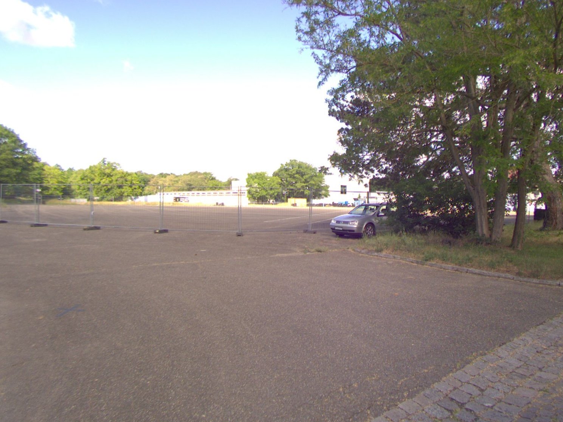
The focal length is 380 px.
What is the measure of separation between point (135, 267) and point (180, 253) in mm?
2134

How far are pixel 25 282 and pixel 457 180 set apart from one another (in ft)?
39.0

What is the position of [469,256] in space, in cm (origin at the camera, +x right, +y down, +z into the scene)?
(447, 104, 871)

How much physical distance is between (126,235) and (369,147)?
9907 millimetres

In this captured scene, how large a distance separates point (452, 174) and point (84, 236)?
14.1 meters

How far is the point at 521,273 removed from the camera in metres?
7.69

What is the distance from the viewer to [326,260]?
31.5 ft

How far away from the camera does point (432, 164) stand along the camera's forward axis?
14312 millimetres

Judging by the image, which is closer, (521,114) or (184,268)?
(184,268)

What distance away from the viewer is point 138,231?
1666cm

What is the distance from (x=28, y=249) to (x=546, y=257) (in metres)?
13.8

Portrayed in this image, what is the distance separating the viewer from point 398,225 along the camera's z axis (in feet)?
41.5

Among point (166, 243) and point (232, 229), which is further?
point (232, 229)

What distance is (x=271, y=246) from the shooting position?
12.1m

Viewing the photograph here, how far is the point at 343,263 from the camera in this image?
29.7 ft

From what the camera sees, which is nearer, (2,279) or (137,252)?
(2,279)

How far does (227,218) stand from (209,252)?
1731 cm

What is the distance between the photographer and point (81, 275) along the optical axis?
7.48m

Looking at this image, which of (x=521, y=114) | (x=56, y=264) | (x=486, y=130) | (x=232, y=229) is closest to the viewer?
(x=56, y=264)

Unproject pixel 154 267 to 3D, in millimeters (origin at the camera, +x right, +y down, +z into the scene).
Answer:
(-2735, 1170, 8325)

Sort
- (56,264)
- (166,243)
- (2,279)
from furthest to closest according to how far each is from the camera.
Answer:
1. (166,243)
2. (56,264)
3. (2,279)

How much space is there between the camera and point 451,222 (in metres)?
12.7

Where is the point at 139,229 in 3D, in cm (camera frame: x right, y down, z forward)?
(-650, 79, 1770)
